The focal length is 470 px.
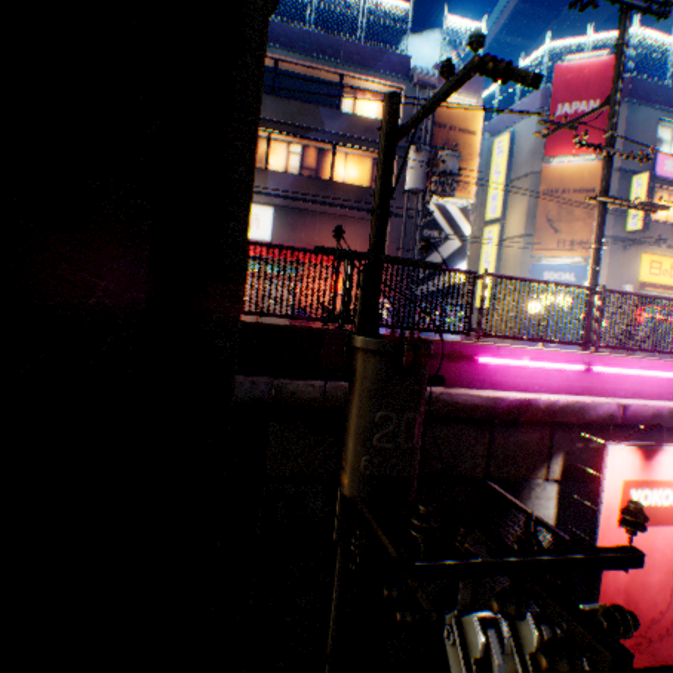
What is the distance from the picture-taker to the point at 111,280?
12.5ft

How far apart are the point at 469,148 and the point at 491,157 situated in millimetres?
4819

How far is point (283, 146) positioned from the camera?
2082 centimetres

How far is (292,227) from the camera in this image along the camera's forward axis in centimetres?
2047

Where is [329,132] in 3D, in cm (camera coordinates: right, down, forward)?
(-23, -876, 2018)

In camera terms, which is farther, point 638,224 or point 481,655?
point 638,224

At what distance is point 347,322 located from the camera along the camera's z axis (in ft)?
26.0

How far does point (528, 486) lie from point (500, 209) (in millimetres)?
19325

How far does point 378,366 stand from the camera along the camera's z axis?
4.54m

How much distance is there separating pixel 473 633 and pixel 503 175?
2530 centimetres

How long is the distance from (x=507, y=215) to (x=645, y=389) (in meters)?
17.1

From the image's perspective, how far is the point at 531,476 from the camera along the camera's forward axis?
26.2 feet

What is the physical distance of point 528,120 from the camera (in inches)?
901

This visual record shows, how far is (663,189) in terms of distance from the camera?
835 inches

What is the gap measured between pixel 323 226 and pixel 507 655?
19465mm

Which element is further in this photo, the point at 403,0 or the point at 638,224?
the point at 403,0

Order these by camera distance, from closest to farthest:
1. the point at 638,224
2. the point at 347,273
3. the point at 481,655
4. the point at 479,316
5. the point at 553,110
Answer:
the point at 481,655 < the point at 347,273 < the point at 479,316 < the point at 638,224 < the point at 553,110

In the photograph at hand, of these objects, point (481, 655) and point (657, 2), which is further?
point (657, 2)

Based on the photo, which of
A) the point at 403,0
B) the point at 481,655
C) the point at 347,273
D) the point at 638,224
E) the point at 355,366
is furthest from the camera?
the point at 403,0

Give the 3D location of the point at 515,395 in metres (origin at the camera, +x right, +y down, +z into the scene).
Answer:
(2.95, 0.95, 7.70)

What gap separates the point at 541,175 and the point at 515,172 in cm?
195

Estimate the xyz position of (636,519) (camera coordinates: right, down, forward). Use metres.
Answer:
(1.64, 1.00, 2.54)

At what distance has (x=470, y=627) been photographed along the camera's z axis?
2.31 meters
